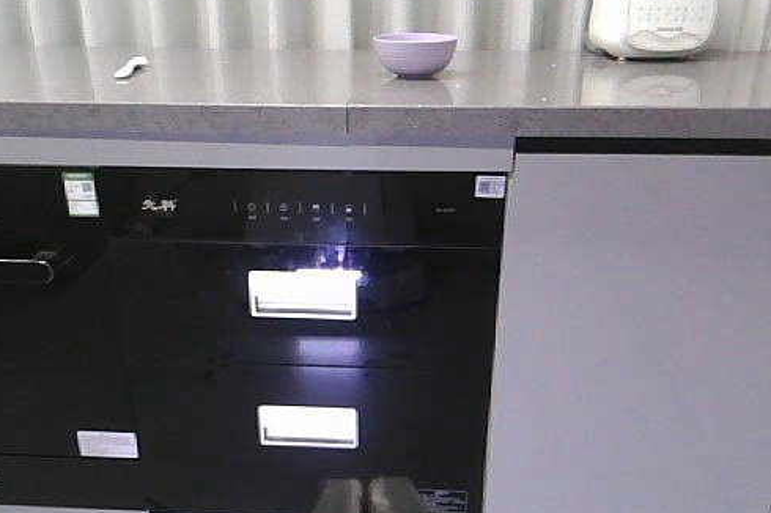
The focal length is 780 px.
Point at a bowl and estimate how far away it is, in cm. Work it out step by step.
Pixel: (416, 55)
Edge pixels: (378, 55), (452, 55)
Apparent span = 452 − 378 = 74 px
Actual span ≈ 11.5 cm
Depth = focal length × actual span ÷ apparent span = 780 × 11.5 ÷ 74 = 121.2 cm
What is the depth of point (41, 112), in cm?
104.2
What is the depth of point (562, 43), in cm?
156.3
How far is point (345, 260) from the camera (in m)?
1.12
